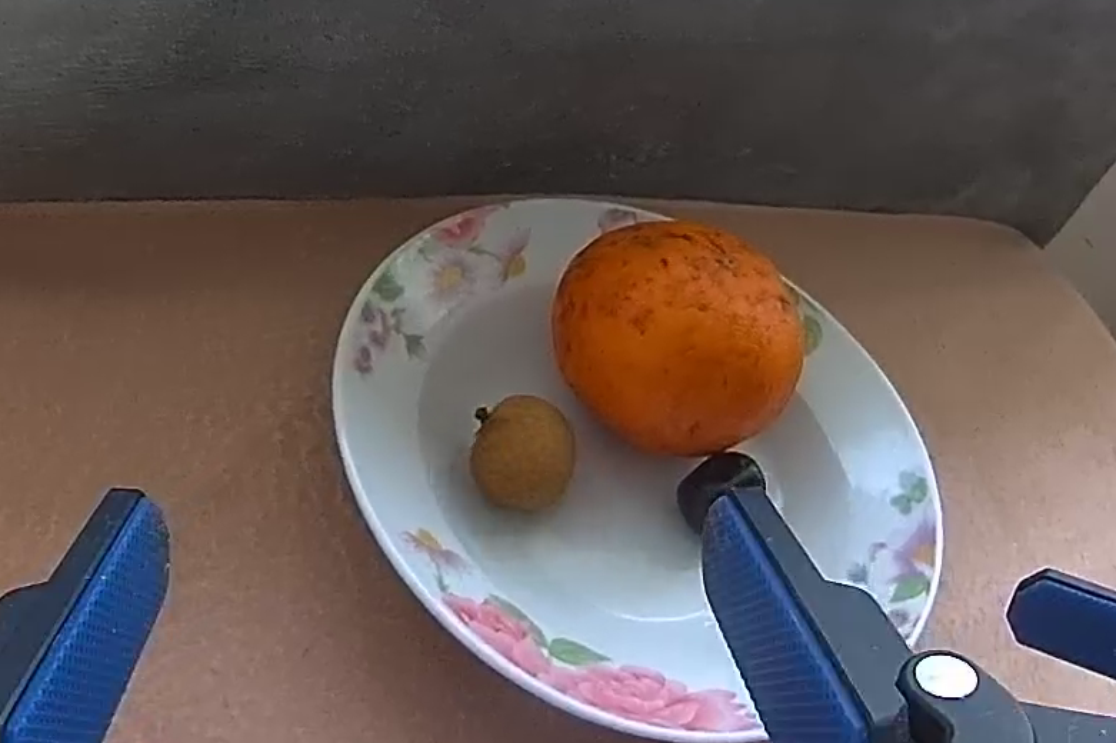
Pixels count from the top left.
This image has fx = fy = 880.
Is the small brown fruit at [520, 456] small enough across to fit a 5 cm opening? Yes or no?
Yes.
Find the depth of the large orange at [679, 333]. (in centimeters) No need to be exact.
21
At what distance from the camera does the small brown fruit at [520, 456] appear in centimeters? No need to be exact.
21
